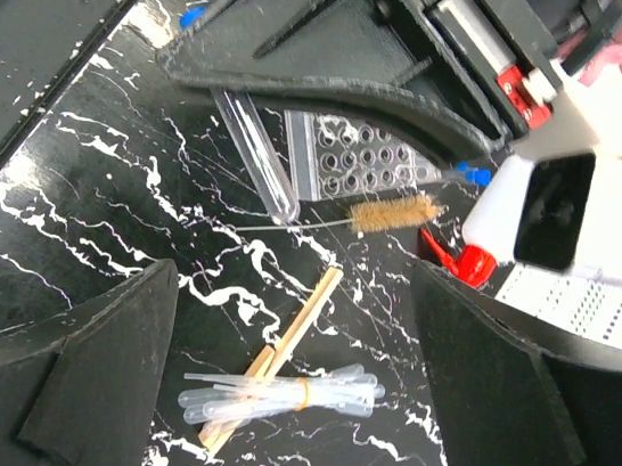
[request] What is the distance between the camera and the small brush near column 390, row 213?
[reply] Maybe 40.0 centimetres.
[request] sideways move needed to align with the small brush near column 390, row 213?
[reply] Approximately 8.5 centimetres right.
